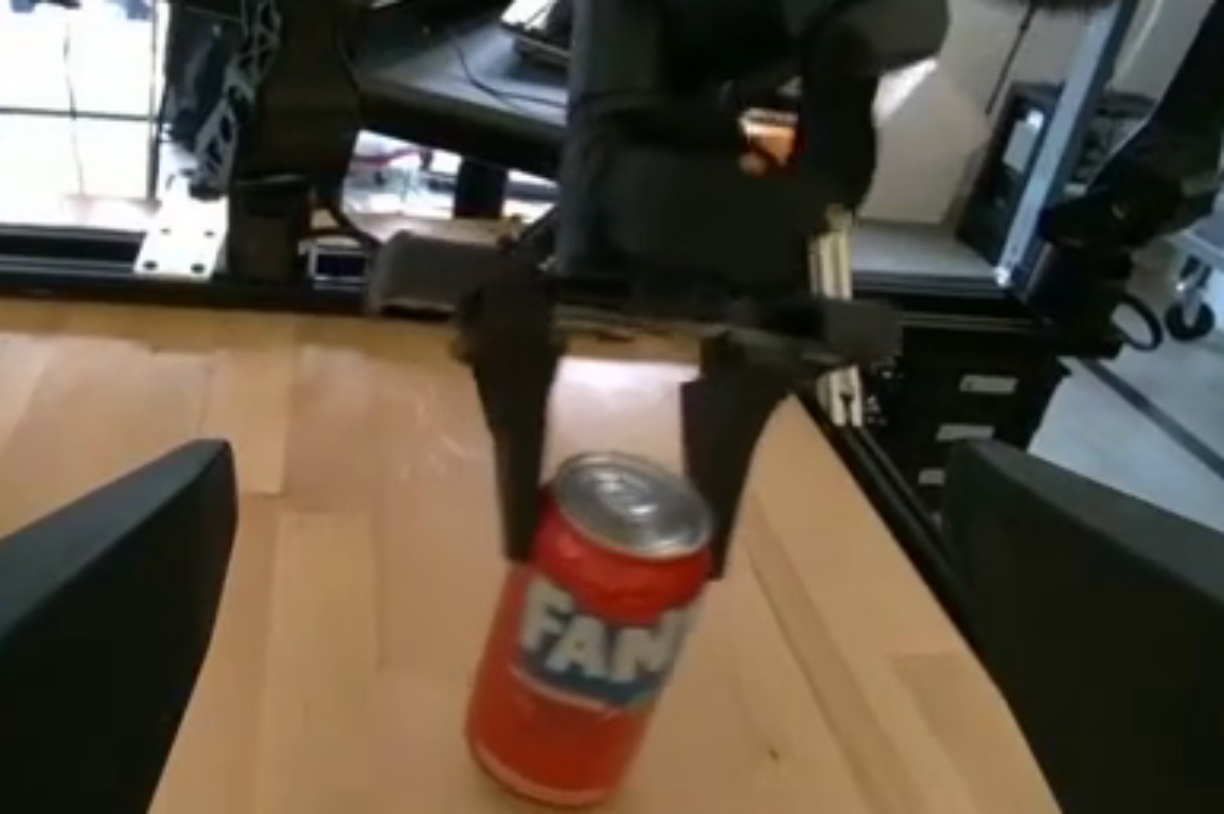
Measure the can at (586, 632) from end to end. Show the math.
Actual size ≈ 13.1 cm
Endpoints: (523, 792), (654, 464)
Apparent size = √((654 - 523)² + (792 - 464)²) = 353 px
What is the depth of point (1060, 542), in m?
0.085
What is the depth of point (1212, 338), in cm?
275.1
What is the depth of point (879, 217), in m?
3.264
